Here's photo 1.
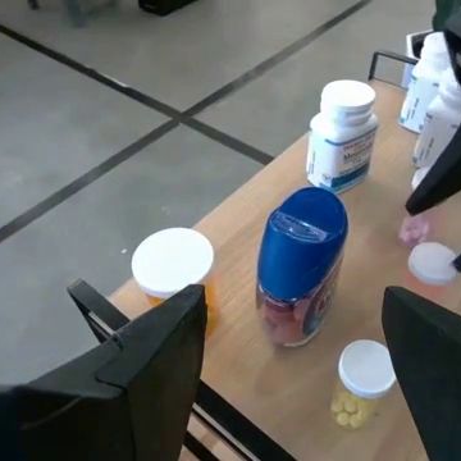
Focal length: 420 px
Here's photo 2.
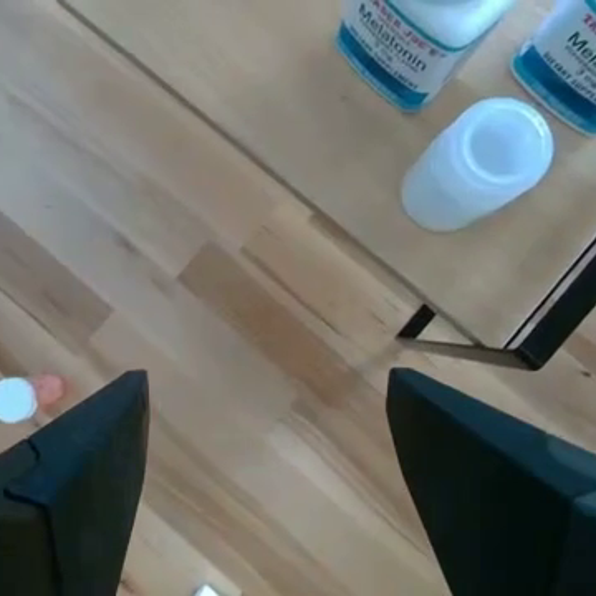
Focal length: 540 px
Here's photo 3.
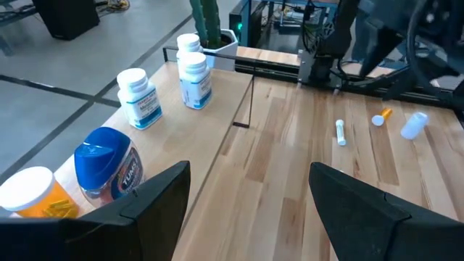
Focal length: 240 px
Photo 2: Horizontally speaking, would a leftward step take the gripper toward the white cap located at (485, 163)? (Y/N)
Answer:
N.
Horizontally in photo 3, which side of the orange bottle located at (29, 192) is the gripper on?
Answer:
Right.
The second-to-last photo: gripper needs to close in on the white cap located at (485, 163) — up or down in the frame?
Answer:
Up.
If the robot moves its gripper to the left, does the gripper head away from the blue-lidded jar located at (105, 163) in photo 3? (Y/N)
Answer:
N.
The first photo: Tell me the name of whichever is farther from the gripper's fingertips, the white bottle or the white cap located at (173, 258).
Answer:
The white bottle.
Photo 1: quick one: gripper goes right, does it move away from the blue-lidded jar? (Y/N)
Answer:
N.
